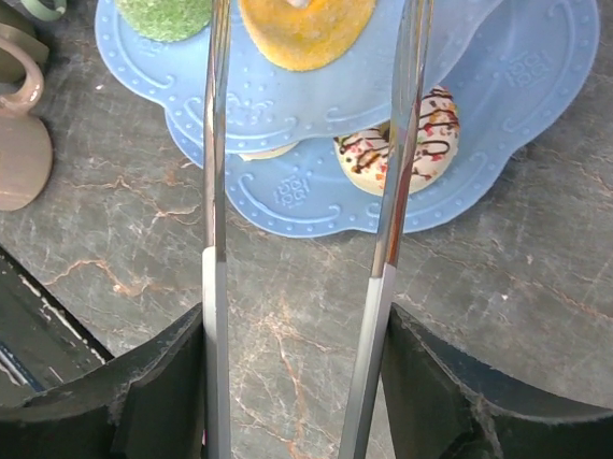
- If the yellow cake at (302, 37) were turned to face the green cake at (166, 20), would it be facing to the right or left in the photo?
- left
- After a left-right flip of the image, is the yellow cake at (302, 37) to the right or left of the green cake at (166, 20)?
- left
